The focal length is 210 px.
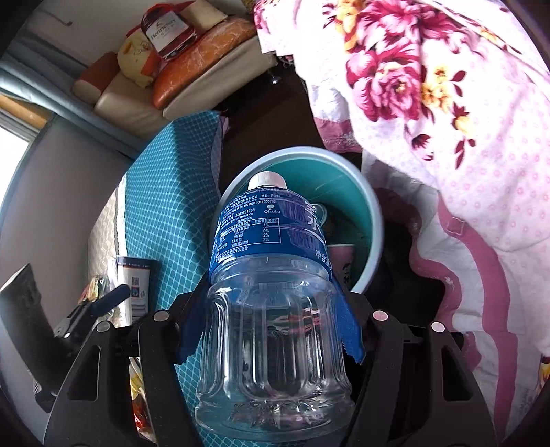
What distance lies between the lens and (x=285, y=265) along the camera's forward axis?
0.303 ft

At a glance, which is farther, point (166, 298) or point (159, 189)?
point (159, 189)

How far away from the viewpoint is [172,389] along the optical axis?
0.041 metres

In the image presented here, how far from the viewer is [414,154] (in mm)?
180

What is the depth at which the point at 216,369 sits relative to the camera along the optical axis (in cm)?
7.1

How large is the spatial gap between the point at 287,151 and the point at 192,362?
30.2cm

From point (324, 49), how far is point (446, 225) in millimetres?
292

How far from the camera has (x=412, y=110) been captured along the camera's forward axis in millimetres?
148

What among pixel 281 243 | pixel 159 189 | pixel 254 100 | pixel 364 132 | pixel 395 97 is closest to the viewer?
pixel 281 243

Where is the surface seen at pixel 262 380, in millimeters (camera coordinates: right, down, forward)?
(-3, 60, 64)

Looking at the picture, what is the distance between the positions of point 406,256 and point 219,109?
117.0cm

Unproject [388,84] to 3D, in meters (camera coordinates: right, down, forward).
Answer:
(0.121, -0.142, 0.159)

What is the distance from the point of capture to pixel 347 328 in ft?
0.260

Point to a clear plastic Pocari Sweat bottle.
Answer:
(272, 282)

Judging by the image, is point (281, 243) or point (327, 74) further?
point (327, 74)

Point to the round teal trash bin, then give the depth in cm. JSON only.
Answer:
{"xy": [373, 220], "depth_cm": 20.8}

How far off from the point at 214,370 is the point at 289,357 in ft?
0.106

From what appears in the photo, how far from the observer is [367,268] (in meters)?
0.198

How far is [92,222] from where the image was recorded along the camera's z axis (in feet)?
2.185
